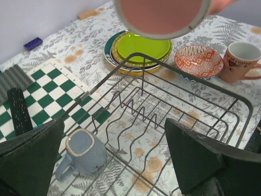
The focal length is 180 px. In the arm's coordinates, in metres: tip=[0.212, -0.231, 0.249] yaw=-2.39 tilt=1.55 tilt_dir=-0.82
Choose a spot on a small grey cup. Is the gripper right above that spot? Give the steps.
Small grey cup: at (82, 153)
Spot straight below the gripper: (125, 186)
Offset right in the picture ~ -0.059 m
Offset up in the picture ~ 0.022 m
Picture right, in the arm's axes = (cos(yaw), sin(yaw)) = (cos(-2.39), sin(-2.39)) = (-0.731, -0.683)
Picture up, in the arm's axes = (-sin(yaw), cos(yaw)) = (0.683, -0.731)
Move = offset right * picture right + offset up * picture up = -0.059 * (-0.731, -0.683) + 0.022 * (0.683, -0.731) = (0.058, 0.024) m
Goal = tip + move = (0.212, -0.231) + (0.058, 0.024) = (0.270, -0.207) m
Length of the move = sqrt(0.058**2 + 0.024**2) = 0.063 m
Lined up (within 0.02 m)? 0.063 >= 0.02, so no
